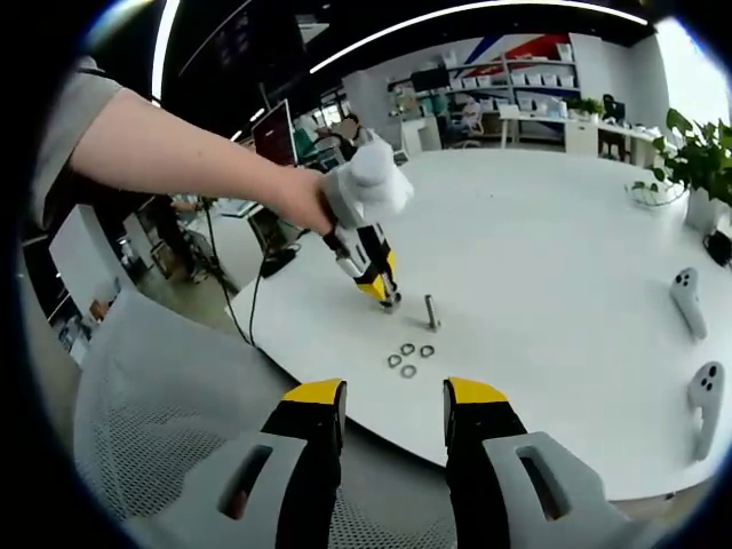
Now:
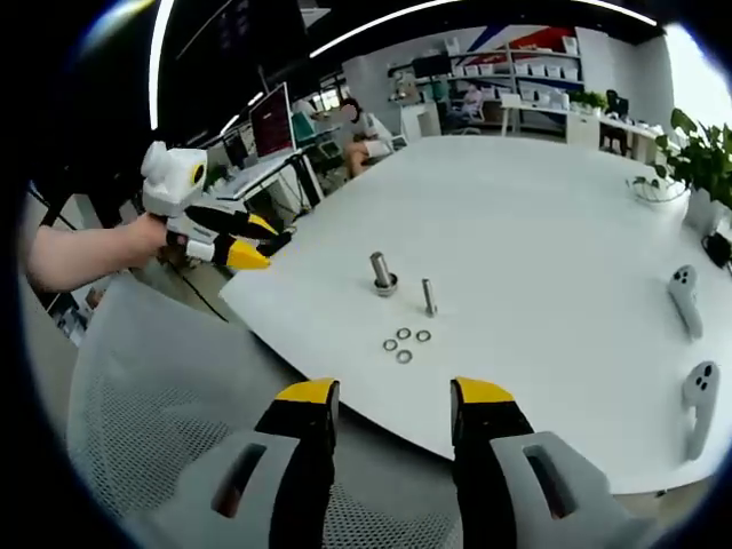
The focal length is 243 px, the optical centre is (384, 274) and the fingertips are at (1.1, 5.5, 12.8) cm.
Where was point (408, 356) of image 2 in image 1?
[412, 370]
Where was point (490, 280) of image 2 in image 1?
[492, 294]
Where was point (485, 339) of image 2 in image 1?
[488, 351]
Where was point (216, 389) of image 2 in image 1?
[223, 403]
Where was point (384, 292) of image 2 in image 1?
[388, 309]
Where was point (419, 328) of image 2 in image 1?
[422, 344]
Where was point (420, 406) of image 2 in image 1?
[423, 420]
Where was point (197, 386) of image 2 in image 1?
[203, 399]
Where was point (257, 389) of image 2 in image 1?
[264, 405]
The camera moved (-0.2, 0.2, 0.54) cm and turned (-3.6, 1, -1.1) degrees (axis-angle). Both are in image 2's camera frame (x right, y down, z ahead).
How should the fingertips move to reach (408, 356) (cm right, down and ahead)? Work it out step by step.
Match in image 1: (412, 370)
Lens distortion: small
Corrected for the turn = (412, 370) rotated by (3.6, -1, 1.1) degrees = (405, 353)
Shift in x = 405 - 408 = -3 px, too small to triangulate
Estimated depth ≈ 27.9 cm
Right of the camera ≈ 2.9 cm
Down from the camera ≈ 9.7 cm
From the fingertips = (right, down, depth) - fingertips = (2.9, 9.7, 27.9) - (1.1, 5.5, 12.8) = (1.8, 4.2, 15.1) cm
Between the fingers? no
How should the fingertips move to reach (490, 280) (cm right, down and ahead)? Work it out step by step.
Match in image 1: (492, 294)
Lens distortion: small
Corrected for the turn = (492, 294) rotated by (3.6, -1, 1.1) degrees = (486, 281)
Shift in x = 486 - 490 = -4 px, too small to triangulate
Estimated depth ≈ 32.9 cm
Right of the camera ≈ 15.3 cm
Down from the camera ≈ 0.9 cm
From the fingertips = (right, down, depth) - fingertips = (15.3, 0.9, 32.9) - (1.1, 5.5, 12.8) = (14.2, -4.6, 20.1) cm
Between the fingers? no
